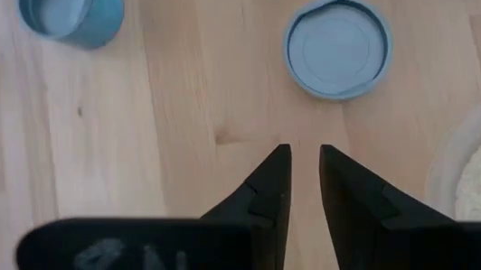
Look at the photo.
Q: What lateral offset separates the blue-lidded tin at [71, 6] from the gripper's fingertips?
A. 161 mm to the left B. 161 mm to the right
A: A. 161 mm to the left
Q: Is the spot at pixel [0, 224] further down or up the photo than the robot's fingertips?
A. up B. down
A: B. down
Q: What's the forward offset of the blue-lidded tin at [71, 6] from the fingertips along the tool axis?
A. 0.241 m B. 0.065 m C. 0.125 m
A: C. 0.125 m
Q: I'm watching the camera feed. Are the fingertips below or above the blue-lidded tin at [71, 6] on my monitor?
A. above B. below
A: B. below
